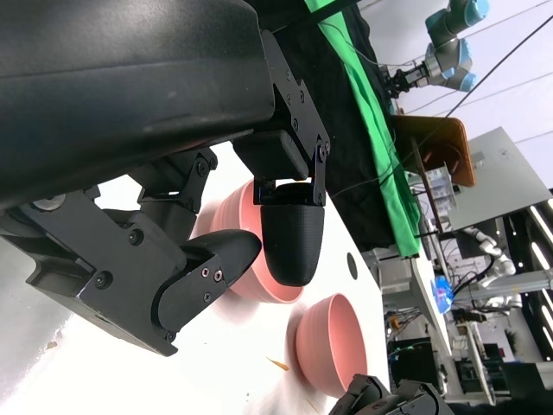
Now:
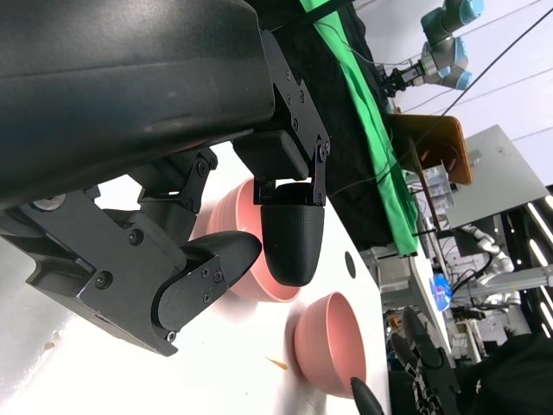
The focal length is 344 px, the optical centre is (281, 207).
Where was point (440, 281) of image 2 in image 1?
[441, 283]
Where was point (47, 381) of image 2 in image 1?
[48, 381]
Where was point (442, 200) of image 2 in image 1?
[445, 202]
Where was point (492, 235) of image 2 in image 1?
[494, 237]
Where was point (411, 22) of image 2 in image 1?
[415, 23]
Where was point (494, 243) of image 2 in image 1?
[496, 245]
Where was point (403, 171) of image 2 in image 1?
[406, 173]
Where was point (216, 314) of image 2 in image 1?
[217, 315]
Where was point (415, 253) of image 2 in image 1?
[416, 255]
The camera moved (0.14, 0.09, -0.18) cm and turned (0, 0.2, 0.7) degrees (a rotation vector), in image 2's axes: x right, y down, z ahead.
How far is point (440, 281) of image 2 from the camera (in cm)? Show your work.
Same point in image 1: (441, 283)
Lens distortion: small
Without the rotation = (441, 283) rotated by (0, -0.2, -0.7) degrees = (440, 281)
Disparity in x = 440 - 440 = 0 px, too small to triangulate
Depth ≈ 164.8 cm
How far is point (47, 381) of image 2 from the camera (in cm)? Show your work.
Same point in image 1: (48, 381)
Lens distortion: small
Without the rotation = (48, 381) rotated by (0, -0.2, -0.7) degrees = (48, 384)
Disparity in y = 384 - 381 = 3 px, too small to triangulate
Depth ≈ 18.7 cm
